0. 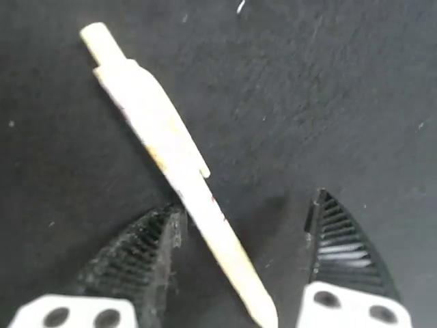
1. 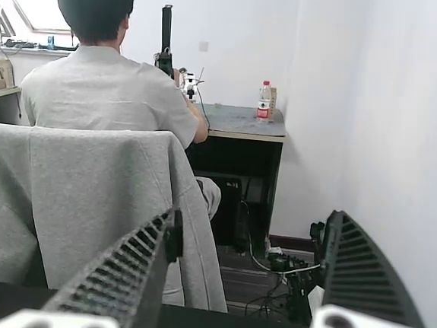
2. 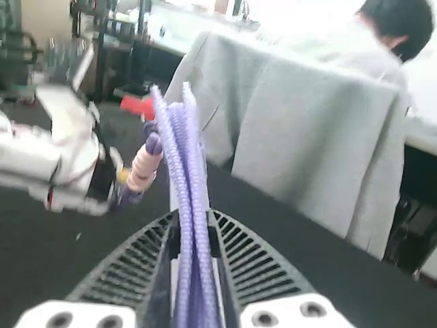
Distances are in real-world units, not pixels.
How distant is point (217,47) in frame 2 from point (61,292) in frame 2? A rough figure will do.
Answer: about 591 millimeters
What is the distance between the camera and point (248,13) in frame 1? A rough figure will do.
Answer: about 1781 millimeters
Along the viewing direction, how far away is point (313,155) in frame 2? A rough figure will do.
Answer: about 636 millimeters
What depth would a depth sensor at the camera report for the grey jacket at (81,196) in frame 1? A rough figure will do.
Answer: about 652 millimeters
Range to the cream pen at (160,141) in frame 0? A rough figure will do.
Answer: about 109 millimeters
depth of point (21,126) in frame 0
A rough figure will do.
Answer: about 100 millimeters
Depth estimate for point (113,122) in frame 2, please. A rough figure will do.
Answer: about 637 millimeters
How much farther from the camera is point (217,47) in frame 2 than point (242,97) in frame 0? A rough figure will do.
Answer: 592 millimeters
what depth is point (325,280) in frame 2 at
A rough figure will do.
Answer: about 390 millimeters
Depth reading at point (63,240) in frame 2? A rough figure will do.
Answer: about 342 millimeters
